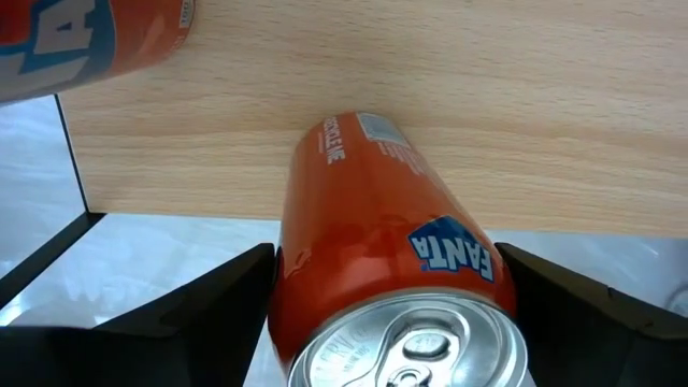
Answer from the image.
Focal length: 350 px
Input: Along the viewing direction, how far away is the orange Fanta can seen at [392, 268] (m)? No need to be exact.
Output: 0.07 m
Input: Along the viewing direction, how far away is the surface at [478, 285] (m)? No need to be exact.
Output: 0.07 m
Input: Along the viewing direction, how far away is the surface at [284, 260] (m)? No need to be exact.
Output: 0.09 m
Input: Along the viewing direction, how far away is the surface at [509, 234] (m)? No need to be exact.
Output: 0.27 m
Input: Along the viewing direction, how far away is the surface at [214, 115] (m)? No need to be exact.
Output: 0.17 m
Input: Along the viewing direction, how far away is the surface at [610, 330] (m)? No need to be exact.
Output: 0.06 m
